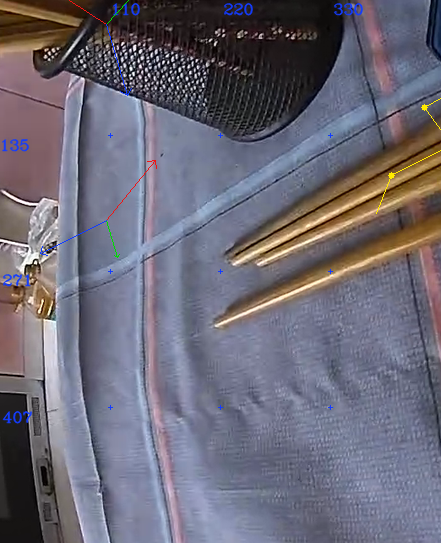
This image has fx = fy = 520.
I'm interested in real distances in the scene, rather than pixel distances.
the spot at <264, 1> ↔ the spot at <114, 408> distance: 0.211 meters
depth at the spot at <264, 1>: 0.170 meters
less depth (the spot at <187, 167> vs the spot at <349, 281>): The spot at <349, 281>
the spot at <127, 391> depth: 0.266 meters
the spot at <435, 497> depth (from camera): 0.132 meters
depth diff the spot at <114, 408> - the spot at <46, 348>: -2.053 meters
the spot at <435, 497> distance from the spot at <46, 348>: 2.382 meters
